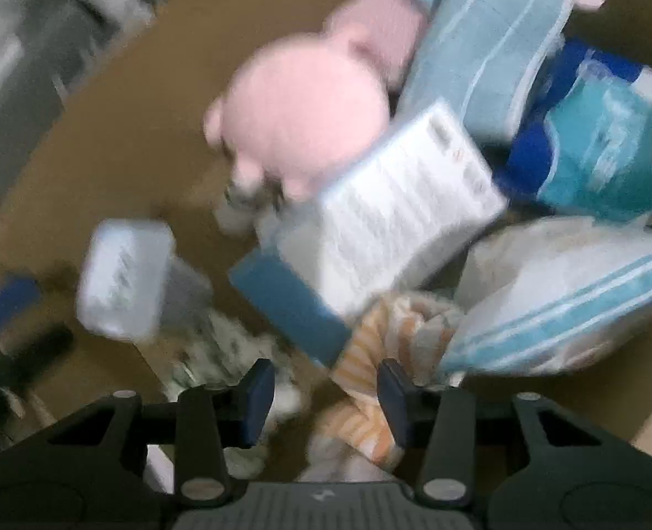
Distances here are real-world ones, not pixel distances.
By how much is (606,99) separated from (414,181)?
0.373 feet

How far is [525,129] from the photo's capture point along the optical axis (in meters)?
0.183

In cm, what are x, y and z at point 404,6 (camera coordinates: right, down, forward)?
(5.2, -17.1, 23.0)

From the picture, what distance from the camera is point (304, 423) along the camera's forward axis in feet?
0.638

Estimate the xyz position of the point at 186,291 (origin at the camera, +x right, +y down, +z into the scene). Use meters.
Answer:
(-0.076, 0.014, 0.217)

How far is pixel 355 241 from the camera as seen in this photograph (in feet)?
0.593

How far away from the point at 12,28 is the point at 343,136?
54.33 inches

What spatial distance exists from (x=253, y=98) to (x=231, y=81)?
0.055 meters

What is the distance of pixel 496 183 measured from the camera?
18.6 cm

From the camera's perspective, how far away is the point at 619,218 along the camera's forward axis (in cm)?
15.3

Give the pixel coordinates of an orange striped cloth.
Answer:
(364, 355)

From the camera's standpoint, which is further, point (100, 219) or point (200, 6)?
point (100, 219)

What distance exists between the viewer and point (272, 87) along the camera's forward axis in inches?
7.33

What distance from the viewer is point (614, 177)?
153 mm

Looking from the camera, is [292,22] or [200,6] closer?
[200,6]

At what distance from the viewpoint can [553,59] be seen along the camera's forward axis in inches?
7.42

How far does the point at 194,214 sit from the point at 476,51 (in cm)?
19.9

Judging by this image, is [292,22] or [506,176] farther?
[292,22]
